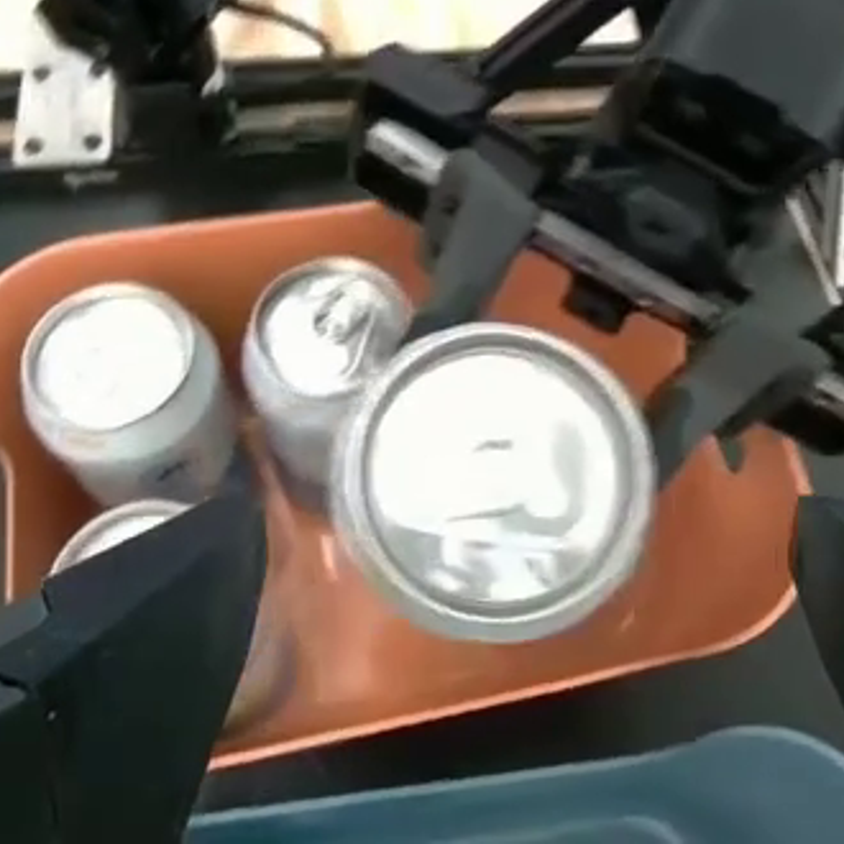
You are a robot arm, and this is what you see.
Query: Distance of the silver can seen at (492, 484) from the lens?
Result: Somewhere near 0.159 m.
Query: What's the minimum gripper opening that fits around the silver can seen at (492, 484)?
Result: Looks like 0.062 m.
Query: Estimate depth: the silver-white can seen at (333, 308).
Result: Estimated at 0.289 m.
